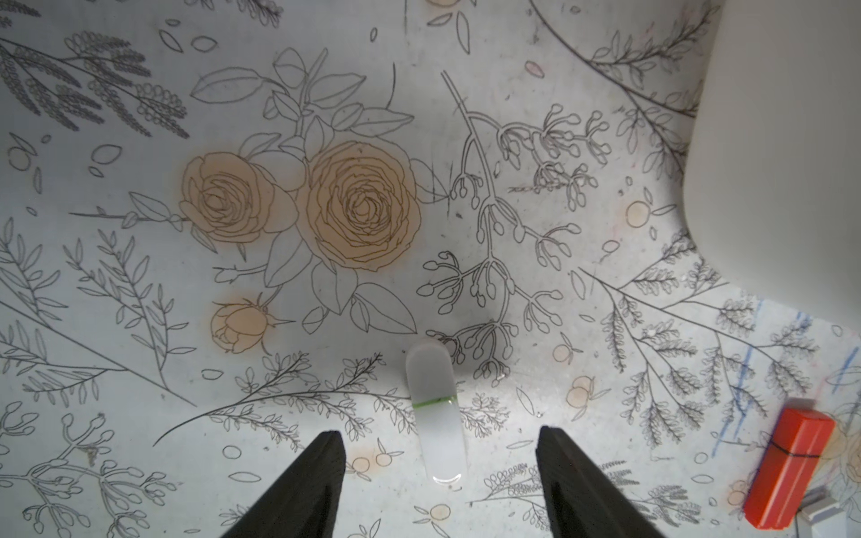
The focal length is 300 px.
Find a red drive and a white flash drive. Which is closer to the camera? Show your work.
Red drive: pixel (778, 488), depth ~ 13.3 cm
White flash drive: pixel (435, 408), depth ~ 11.1 cm
Depths: 11.1 < 13.3
Closer: white flash drive
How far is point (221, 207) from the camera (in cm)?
9.3
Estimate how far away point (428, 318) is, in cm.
10.8
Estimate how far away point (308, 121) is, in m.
0.090
